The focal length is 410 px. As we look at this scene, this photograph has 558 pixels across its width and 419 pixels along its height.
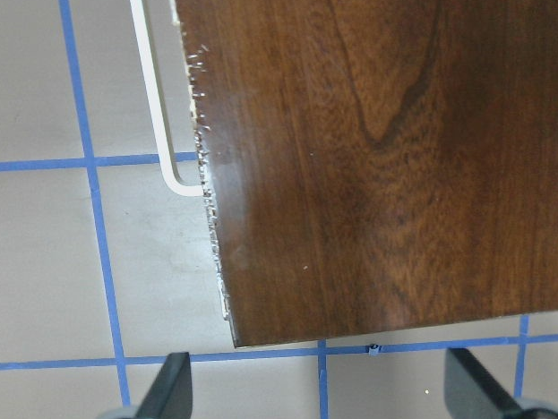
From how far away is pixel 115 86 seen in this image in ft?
1.42

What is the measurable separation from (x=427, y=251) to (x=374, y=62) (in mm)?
120

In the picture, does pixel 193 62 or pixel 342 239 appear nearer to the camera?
pixel 193 62

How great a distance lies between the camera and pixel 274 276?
26.5 cm

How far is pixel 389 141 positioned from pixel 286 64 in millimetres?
75

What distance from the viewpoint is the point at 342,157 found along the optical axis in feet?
0.81

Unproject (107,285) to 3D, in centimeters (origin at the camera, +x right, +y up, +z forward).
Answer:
(-20.0, -8.8, 48.5)

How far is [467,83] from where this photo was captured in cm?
23.9

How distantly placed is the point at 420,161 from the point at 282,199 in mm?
86

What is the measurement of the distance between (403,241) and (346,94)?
98 mm

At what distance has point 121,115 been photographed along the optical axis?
43.9cm

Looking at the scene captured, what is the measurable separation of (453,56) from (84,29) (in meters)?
0.36

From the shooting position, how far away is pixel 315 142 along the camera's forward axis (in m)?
0.25

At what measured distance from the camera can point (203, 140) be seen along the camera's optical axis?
24.5 centimetres

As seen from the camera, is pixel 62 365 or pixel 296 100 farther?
pixel 62 365

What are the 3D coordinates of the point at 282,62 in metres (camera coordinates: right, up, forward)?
(0.002, 0.084, 0.236)

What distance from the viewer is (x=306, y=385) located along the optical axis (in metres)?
0.52

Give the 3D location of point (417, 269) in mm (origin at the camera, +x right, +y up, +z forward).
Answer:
(89, -39, 264)

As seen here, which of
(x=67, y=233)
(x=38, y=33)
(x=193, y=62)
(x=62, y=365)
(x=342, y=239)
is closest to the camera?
(x=193, y=62)

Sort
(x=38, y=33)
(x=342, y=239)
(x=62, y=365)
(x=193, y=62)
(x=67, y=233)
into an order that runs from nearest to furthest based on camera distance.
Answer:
(x=193, y=62) → (x=342, y=239) → (x=38, y=33) → (x=67, y=233) → (x=62, y=365)

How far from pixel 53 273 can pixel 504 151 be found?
0.47 meters

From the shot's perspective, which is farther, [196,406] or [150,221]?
[196,406]

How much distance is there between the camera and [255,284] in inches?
10.46
